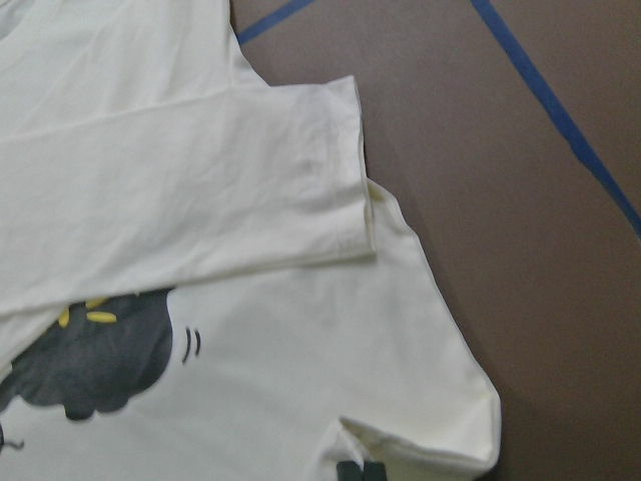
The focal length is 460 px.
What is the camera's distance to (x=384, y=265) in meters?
0.277

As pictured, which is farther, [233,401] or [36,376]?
[36,376]

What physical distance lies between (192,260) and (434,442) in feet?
0.590

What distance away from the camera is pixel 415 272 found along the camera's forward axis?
273 mm

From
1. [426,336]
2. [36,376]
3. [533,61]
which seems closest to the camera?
[426,336]

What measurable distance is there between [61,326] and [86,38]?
0.739ft

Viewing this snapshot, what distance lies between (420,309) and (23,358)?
0.268m

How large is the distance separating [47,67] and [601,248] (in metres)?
0.418

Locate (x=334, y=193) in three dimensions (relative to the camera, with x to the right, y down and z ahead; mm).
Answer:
(8, -28, 289)

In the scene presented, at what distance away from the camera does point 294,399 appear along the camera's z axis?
266 mm

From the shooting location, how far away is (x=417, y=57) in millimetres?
304

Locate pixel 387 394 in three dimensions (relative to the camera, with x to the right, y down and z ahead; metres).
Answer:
(0.036, 0.087, 0.258)

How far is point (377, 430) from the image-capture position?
0.210 meters

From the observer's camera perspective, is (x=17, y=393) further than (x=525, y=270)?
Yes

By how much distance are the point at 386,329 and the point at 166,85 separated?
23.3 centimetres

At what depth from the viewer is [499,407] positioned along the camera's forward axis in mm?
243

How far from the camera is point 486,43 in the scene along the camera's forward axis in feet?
0.970

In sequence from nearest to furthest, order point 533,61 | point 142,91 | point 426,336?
point 426,336
point 533,61
point 142,91

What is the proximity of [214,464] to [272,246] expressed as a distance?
0.132 m

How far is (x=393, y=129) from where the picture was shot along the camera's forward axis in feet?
0.978

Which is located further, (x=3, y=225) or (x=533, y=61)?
(x=3, y=225)

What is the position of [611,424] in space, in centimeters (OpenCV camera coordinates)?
(15.1, 9.7, 24.0)

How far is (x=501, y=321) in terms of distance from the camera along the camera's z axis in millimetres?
261
